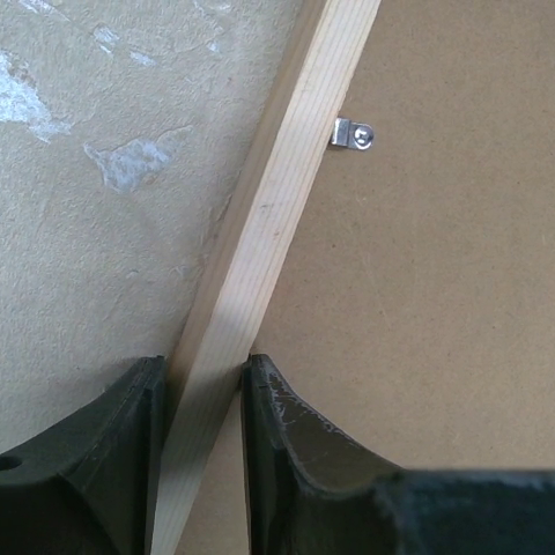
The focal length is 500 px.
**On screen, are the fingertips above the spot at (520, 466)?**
Yes.

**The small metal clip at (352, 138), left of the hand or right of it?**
That's right.

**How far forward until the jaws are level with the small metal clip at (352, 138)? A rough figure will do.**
About 5 cm along the axis.

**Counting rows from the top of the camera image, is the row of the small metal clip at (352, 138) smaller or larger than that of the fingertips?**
The row number is smaller for the small metal clip at (352, 138).

